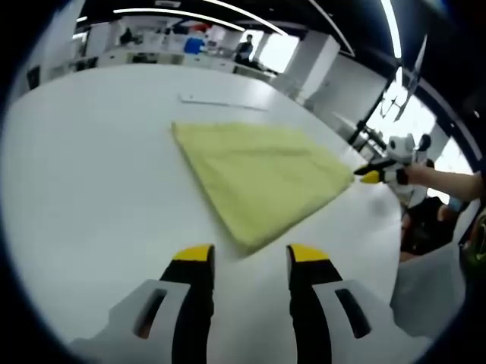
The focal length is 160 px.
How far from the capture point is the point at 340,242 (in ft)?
0.623

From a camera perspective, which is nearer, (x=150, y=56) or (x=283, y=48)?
(x=150, y=56)

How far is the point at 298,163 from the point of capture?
0.284 m

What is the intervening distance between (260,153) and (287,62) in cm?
520.8

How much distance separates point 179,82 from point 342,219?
57.0cm

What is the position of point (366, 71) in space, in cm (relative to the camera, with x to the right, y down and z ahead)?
(325.9, -296.4, 282.8)

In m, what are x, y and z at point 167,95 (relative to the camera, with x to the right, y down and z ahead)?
(-0.195, -0.197, 0.314)

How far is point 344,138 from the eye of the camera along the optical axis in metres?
1.844

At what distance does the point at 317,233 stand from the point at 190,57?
2.302 metres

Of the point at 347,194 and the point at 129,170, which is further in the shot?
the point at 347,194

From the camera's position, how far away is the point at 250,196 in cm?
18.6

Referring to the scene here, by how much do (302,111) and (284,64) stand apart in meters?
4.630

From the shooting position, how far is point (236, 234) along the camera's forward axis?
0.472ft

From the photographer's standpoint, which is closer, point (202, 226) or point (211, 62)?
point (202, 226)

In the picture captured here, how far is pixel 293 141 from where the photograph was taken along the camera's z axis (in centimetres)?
35.2

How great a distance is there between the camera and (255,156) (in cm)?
24.2

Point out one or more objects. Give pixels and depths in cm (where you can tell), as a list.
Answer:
- yellow garment [262,171]: 22.6 cm
- white table [84,174]

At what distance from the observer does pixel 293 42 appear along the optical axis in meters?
3.590
